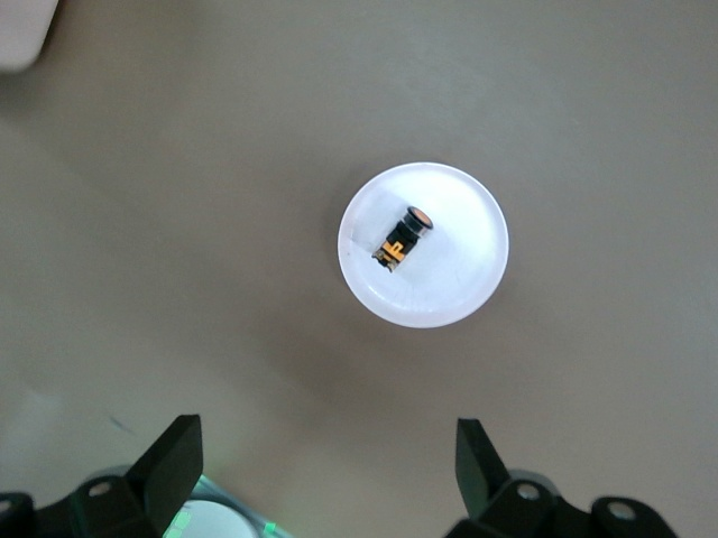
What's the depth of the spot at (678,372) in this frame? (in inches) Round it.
approximately 19 inches
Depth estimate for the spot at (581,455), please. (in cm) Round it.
approximately 54 centimetres
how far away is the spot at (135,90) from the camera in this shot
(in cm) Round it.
approximately 49 centimetres
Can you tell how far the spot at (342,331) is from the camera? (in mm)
approximately 534 millimetres
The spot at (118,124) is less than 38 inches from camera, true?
yes
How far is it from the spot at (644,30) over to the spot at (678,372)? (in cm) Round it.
approximately 37 centimetres
